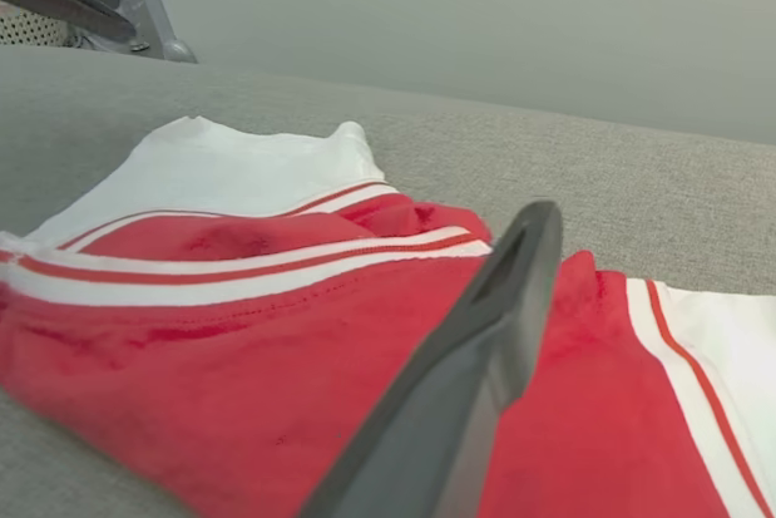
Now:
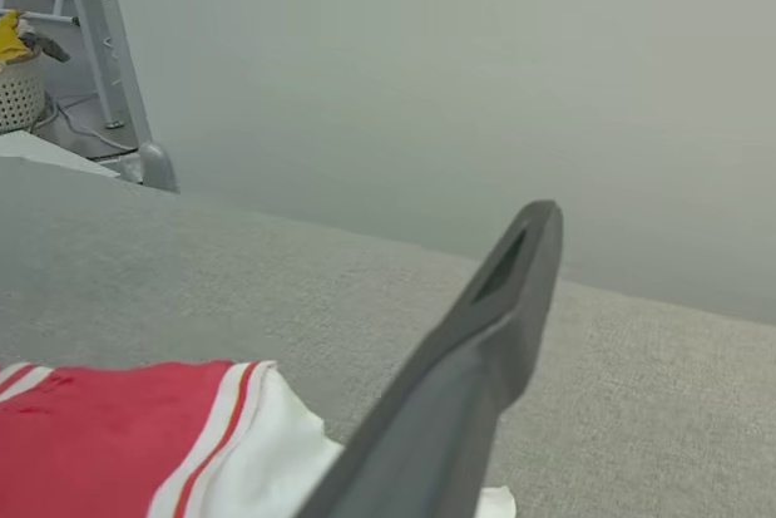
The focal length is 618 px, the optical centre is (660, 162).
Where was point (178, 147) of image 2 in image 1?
[202, 44]
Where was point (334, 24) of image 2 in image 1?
out of view
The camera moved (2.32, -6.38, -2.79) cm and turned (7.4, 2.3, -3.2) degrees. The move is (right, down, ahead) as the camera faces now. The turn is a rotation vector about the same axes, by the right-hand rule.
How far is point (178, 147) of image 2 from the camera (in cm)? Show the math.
Match in image 1: (202, 44)
Lens distortion: too large to triangulate
Depth by eye ≈ 75.7 cm
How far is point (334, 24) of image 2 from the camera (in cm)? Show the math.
Match in image 1: out of view, so can't triangulate
Depth by eye ≈ 62.2 cm
